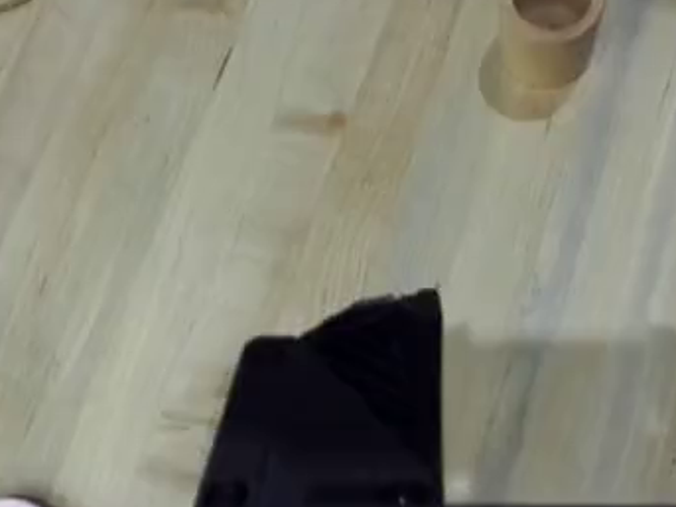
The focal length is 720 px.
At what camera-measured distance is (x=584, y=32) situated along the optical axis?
0.372 metres

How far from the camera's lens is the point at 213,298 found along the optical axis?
446mm

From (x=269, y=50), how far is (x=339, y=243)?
0.138 metres

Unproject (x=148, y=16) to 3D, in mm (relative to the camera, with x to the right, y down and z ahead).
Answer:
(-122, -156, 498)

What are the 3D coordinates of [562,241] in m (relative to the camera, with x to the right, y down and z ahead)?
(0.132, -0.007, 0.409)

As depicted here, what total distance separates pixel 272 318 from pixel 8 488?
17.9cm

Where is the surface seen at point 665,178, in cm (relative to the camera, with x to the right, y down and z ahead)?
(19.4, -4.5, 40.3)

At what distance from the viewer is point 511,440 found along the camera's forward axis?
0.391 metres

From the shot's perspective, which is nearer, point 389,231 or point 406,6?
point 389,231

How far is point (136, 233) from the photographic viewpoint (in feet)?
1.527

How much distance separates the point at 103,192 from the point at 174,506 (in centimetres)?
19.6

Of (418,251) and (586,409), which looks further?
(418,251)

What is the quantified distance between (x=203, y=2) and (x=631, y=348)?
35.0 cm

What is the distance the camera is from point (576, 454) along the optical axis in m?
0.382

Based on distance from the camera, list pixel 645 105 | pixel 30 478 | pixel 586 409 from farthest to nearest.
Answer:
pixel 30 478
pixel 645 105
pixel 586 409

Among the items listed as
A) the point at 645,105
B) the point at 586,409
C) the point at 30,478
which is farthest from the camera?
the point at 30,478

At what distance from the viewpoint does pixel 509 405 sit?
395 millimetres

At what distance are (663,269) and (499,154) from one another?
118 millimetres

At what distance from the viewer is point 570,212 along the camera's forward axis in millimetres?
411

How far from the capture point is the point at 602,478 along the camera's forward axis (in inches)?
14.82

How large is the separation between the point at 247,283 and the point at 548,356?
7.24 inches

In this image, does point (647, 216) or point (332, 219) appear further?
point (332, 219)

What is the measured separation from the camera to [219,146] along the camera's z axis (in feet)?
1.531
